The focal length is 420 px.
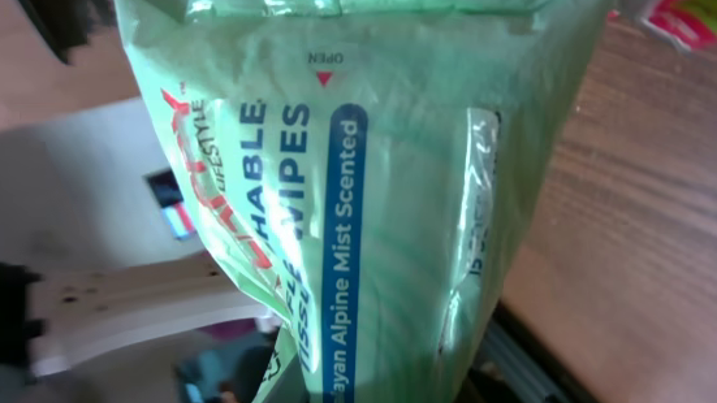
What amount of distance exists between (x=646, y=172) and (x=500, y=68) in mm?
191

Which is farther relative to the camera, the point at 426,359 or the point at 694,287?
the point at 694,287

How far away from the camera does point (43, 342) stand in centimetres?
30.7

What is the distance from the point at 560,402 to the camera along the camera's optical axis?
0.327 meters

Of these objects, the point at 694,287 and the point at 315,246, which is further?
the point at 694,287

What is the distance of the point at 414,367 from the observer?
0.064 m

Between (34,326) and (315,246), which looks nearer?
(315,246)

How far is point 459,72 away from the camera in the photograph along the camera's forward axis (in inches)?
2.44

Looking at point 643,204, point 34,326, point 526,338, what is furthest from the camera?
point 526,338

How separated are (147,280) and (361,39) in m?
0.344

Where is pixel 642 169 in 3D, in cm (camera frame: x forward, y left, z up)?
(20.9, -14.5, 1.6)

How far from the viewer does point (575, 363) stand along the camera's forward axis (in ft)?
1.019

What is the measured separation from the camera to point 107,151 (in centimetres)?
185.9

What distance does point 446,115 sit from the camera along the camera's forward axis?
0.061 meters

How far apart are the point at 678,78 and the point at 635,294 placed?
0.126m

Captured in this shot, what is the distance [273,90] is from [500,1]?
0.128ft

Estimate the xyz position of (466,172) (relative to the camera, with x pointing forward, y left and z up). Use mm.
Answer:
(61, -16, 4)

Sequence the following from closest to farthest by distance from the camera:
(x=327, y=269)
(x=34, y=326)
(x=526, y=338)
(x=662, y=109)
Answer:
(x=327, y=269), (x=662, y=109), (x=34, y=326), (x=526, y=338)

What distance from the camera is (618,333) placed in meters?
0.261

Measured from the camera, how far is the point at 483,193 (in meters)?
0.061

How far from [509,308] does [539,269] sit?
0.072m

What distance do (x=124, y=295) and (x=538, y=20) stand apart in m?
0.361

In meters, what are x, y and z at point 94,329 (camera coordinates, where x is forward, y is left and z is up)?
(0.324, 0.200, -0.097)
